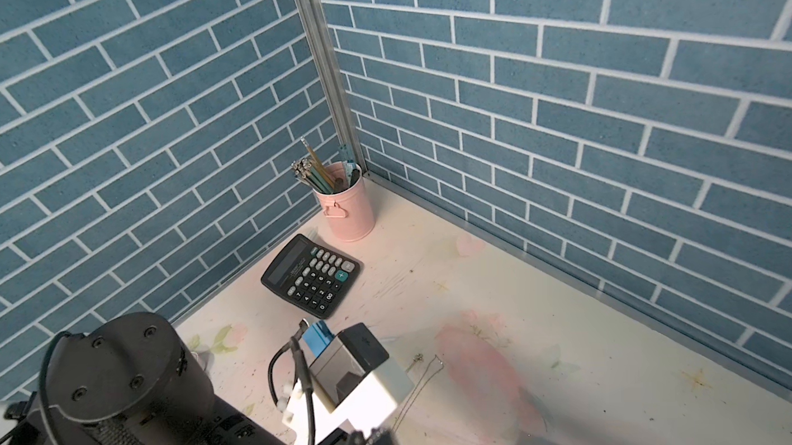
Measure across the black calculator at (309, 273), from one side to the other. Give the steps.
Physical span ≈ 11.4 cm
Edge pixels: (293, 303), (325, 248)
Span in the image = √((325 - 293)² + (303 - 248)²) = 64 px
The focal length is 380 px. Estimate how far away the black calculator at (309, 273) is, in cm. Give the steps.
Distance from the camera = focal length × physical span / span in the image = 380 × 11.4 / 64 = 67.7 cm
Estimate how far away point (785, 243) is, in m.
0.357
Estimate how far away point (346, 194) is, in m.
0.659
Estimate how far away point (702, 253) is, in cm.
42.3
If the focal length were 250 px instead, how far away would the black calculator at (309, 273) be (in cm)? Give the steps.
Distance from the camera = focal length × physical span / span in the image = 250 × 11.4 / 64 = 44.5 cm
